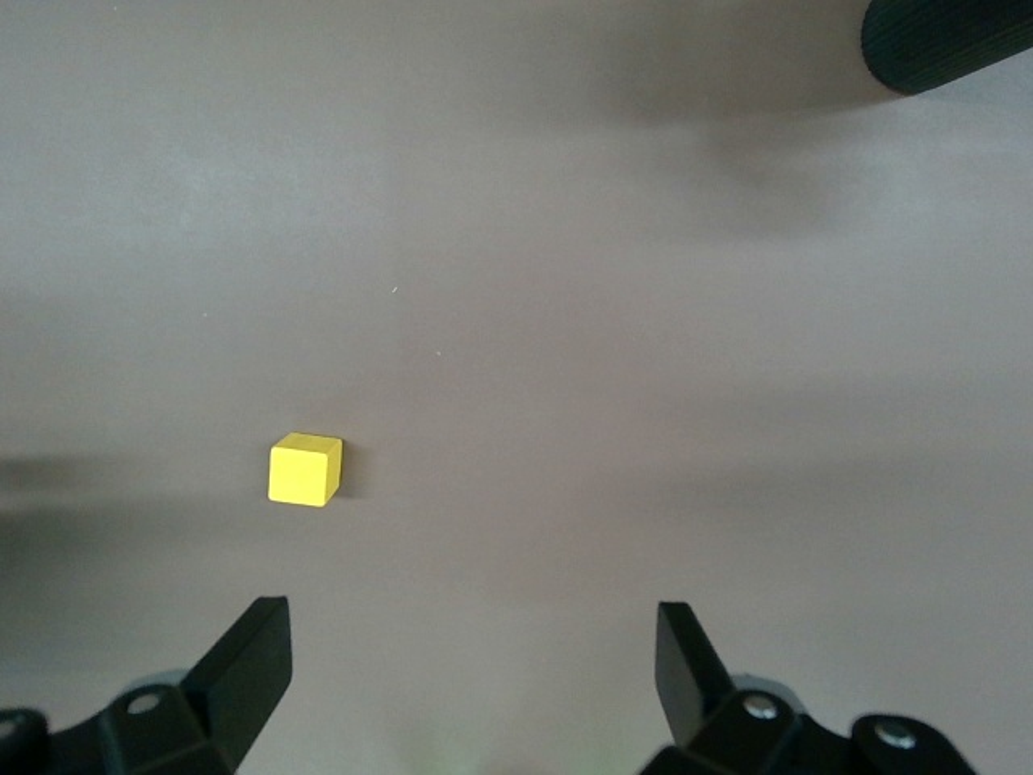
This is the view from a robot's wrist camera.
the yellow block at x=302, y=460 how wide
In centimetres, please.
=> 5.9 centimetres
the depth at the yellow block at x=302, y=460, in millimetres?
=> 535 millimetres
